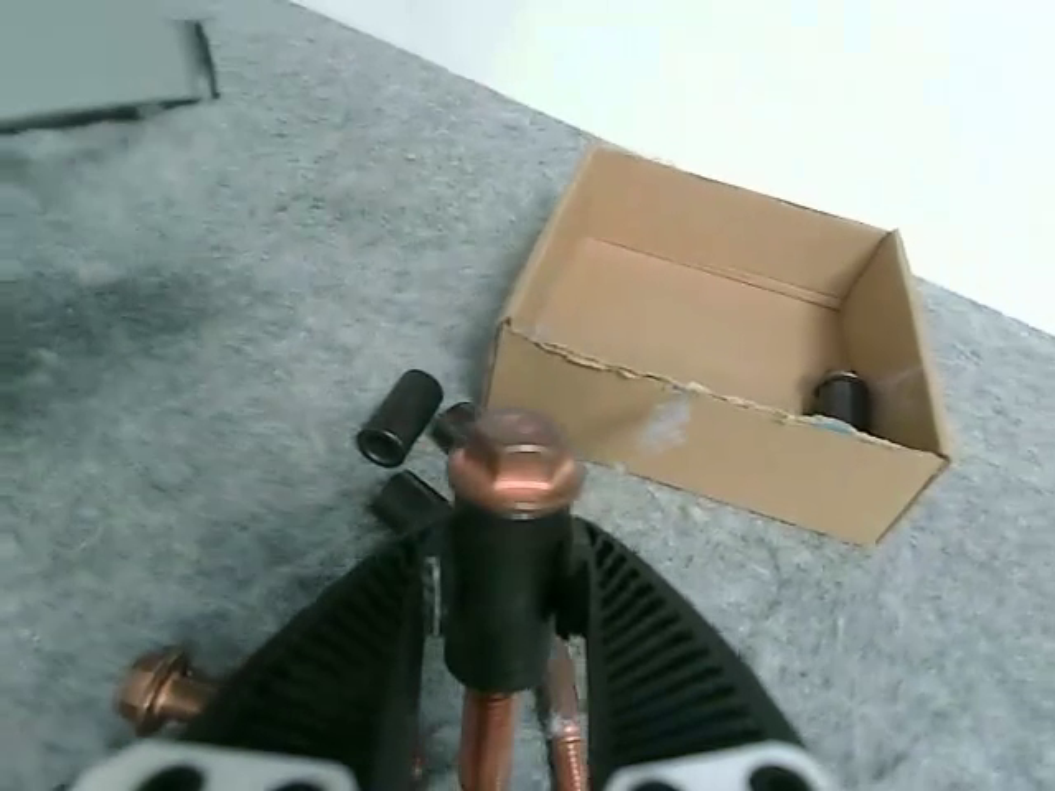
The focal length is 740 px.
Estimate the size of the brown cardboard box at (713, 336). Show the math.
Actual size: about 15.0 cm
Endpoints: (519, 275), (939, 407)
Size in the image = sqrt((939 - 519)^2 + (407 - 275)^2) = 440 px
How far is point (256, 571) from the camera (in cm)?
21.9
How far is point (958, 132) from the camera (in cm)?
38.4
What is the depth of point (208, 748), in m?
0.072
